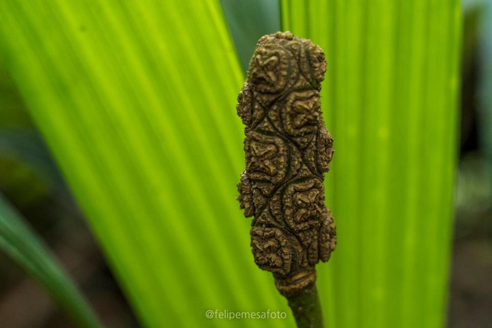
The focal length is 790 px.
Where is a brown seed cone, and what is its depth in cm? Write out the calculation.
Location: (285, 160)
Edges: (279, 32), (291, 293)
Size in pixels = sqrt((291 - 279)^2 + (293 - 32)^2) = 261 px
Physical size: about 6.4 cm
Distance from the camera = focal length * physical size / size in pixels = 790 * 6.4 / 261 = 19.4 cm
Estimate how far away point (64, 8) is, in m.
0.246
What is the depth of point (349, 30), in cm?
25.3
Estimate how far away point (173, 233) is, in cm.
27.2
